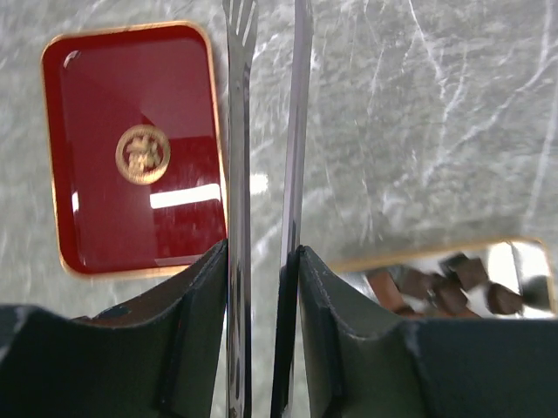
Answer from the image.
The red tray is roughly 0.165 m across.
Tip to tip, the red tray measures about 0.245 m.
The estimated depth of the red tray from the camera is 0.344 m.
